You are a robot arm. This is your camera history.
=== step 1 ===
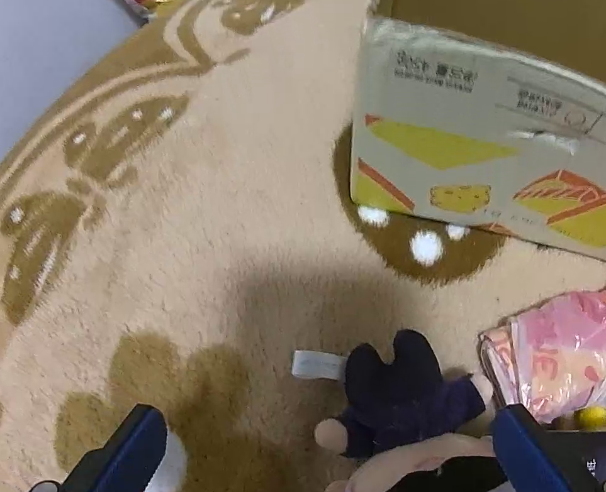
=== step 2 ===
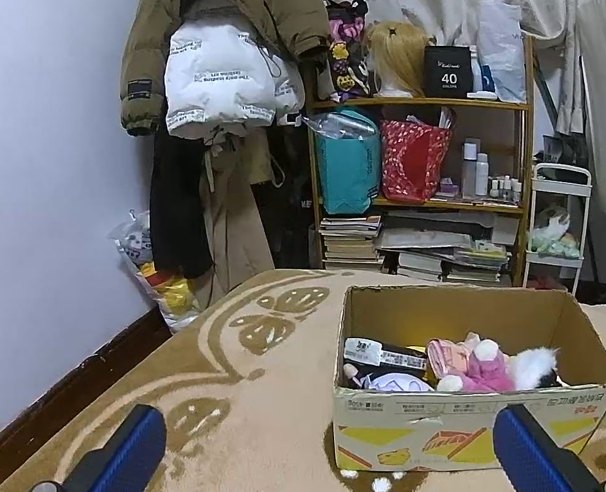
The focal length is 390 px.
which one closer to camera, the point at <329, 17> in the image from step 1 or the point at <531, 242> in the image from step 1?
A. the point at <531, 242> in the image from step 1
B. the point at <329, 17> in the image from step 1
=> A.
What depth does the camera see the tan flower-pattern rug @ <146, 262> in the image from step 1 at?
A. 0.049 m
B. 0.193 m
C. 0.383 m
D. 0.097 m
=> B.
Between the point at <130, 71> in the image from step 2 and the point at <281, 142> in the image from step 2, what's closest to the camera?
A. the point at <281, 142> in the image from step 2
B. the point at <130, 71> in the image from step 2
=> B.
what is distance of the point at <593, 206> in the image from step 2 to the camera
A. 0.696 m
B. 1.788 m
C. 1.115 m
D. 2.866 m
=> C.
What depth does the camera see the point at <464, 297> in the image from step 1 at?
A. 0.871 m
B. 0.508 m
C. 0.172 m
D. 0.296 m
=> C.
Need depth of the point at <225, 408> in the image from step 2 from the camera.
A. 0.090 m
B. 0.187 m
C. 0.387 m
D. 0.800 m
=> C.
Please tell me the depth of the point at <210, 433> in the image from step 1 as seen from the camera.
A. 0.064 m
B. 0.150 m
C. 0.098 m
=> B.
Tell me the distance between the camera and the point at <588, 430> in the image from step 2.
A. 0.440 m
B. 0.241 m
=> B.
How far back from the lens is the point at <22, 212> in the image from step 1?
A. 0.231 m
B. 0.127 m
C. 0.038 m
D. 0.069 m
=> A.
